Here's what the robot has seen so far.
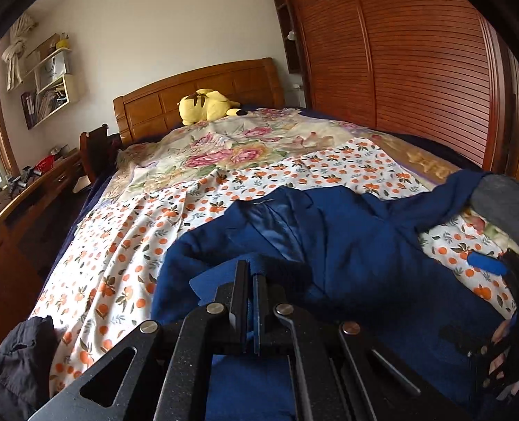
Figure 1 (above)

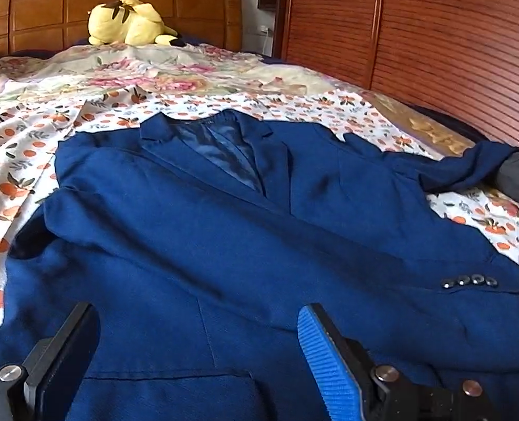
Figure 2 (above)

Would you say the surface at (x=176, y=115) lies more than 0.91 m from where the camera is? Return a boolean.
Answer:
False
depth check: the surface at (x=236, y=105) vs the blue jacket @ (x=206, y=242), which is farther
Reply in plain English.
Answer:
Of the surface at (x=236, y=105) and the blue jacket @ (x=206, y=242), the one sitting further away is the surface at (x=236, y=105).
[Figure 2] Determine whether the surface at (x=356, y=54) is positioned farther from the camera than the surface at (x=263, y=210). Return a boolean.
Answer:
True
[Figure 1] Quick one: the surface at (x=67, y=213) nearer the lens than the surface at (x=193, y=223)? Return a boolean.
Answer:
False
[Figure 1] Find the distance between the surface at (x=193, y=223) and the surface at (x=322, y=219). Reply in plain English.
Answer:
Straight-line distance, the surface at (x=193, y=223) to the surface at (x=322, y=219): 0.305 m.
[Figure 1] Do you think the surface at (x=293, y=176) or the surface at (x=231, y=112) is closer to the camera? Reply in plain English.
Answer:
From the camera's viewpoint, the closer of the surface at (x=293, y=176) and the surface at (x=231, y=112) is the surface at (x=293, y=176).
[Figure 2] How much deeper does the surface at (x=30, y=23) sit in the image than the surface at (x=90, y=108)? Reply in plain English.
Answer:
Relative to the surface at (x=90, y=108), the surface at (x=30, y=23) is further back by 0.637 m.
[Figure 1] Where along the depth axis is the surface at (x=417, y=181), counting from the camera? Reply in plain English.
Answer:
In camera coordinates, the surface at (x=417, y=181) has a depth of 0.488 m.
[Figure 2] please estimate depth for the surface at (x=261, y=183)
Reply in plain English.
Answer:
In camera coordinates, the surface at (x=261, y=183) has a depth of 0.368 m.
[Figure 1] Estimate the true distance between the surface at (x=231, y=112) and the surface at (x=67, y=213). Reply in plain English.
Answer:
The vector from the surface at (x=231, y=112) to the surface at (x=67, y=213) has a length of 1.331 m.
